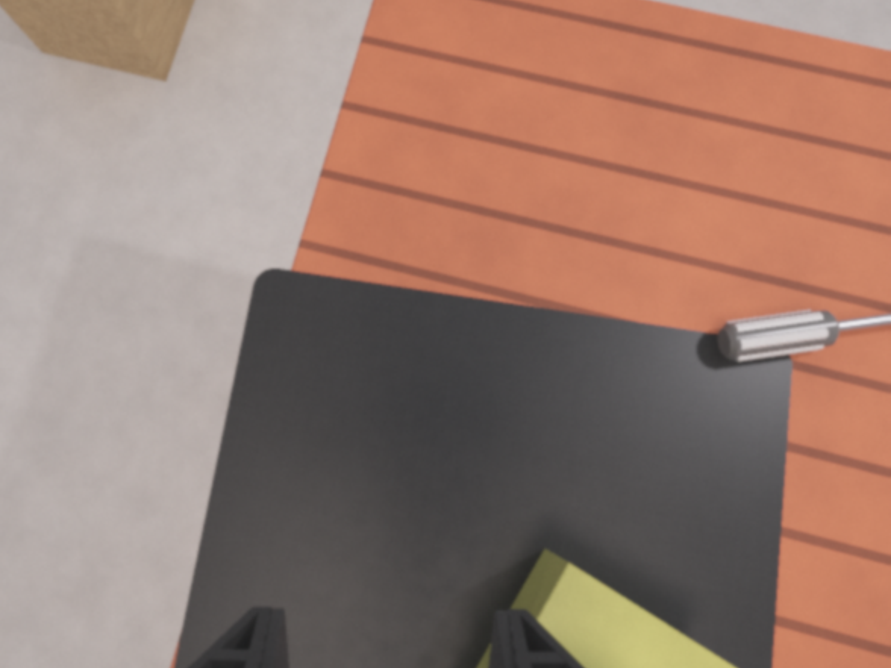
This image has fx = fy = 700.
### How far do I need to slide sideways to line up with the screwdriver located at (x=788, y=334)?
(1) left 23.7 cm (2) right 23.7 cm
(2) right 23.7 cm

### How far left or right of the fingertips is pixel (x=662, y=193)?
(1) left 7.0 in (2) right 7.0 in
(2) right 7.0 in

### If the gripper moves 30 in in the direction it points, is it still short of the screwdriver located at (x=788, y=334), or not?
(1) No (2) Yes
(1) No

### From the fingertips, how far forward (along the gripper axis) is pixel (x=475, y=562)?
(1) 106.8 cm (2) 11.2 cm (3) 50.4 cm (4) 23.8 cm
(4) 23.8 cm

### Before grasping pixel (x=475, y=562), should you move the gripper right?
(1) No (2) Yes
(2) Yes

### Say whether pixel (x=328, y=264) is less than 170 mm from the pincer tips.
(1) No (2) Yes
(1) No

